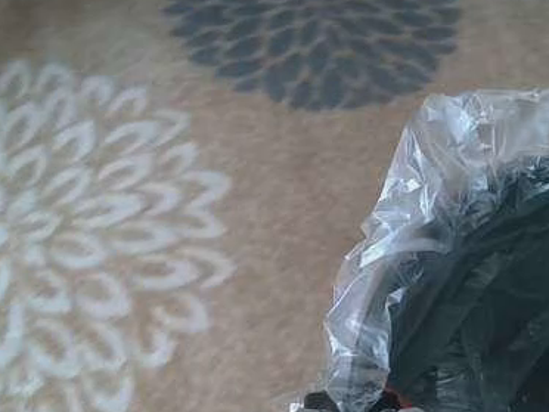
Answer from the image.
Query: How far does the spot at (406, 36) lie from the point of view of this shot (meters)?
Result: about 0.732 meters
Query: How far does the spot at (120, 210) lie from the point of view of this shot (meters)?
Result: about 0.579 meters
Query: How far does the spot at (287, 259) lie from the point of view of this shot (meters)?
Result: about 0.552 meters
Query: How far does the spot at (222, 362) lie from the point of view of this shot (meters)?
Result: about 0.494 meters
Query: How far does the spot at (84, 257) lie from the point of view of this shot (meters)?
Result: about 0.549 meters
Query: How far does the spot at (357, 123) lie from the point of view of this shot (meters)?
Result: about 0.651 meters
